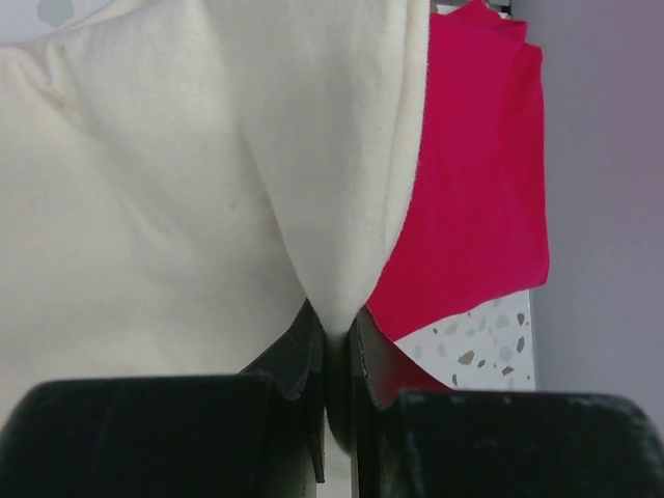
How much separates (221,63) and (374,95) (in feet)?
0.273

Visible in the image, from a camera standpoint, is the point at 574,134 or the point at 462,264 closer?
the point at 462,264

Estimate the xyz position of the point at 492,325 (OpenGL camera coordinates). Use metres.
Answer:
(0.140, -0.065, -0.376)

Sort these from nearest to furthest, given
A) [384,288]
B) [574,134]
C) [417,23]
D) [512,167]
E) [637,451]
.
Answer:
[637,451]
[417,23]
[384,288]
[512,167]
[574,134]

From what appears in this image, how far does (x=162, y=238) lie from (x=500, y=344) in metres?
0.319

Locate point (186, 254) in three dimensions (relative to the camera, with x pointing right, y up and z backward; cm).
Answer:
(-7.5, 0.0, -19.8)

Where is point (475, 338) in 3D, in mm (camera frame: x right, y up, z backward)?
(121, -75, -365)

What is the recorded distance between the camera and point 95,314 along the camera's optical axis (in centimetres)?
18.9

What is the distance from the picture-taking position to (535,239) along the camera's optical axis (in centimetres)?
34.4

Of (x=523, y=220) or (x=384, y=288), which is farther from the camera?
(x=523, y=220)

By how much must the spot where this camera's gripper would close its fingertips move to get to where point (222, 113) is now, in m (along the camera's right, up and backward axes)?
(-0.052, 0.082, -0.035)

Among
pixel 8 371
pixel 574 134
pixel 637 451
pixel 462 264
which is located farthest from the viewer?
pixel 574 134

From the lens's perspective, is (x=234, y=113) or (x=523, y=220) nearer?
(x=234, y=113)

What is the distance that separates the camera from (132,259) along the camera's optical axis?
19.3cm

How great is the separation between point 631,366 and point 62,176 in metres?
0.471

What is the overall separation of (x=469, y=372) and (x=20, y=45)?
1.216 ft

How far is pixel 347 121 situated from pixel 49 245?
0.140 metres

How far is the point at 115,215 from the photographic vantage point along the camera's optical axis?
188mm

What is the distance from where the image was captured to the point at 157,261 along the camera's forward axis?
19.7 cm

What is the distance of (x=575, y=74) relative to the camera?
37.1 centimetres

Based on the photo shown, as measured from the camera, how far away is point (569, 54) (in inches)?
14.63

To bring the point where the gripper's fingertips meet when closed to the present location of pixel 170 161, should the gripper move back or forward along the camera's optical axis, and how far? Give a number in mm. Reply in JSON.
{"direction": "forward", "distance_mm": 34}

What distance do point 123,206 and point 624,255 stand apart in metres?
0.404

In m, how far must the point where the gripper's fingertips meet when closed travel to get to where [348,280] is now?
0.020

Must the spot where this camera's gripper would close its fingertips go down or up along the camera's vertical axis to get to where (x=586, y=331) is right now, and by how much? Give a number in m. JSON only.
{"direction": "down", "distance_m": 0.059}

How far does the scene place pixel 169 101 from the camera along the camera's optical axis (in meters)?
0.178

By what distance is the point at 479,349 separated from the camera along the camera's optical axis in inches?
14.52
